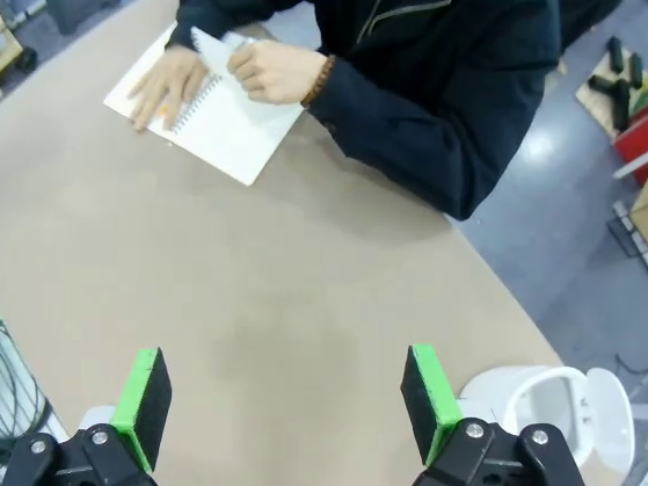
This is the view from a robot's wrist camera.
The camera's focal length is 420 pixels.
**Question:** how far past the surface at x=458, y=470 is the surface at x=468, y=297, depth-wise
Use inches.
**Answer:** about 18.7 in

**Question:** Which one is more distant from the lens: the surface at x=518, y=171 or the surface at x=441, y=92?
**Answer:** the surface at x=518, y=171

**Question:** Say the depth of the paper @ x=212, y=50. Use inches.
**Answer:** about 20.2 in

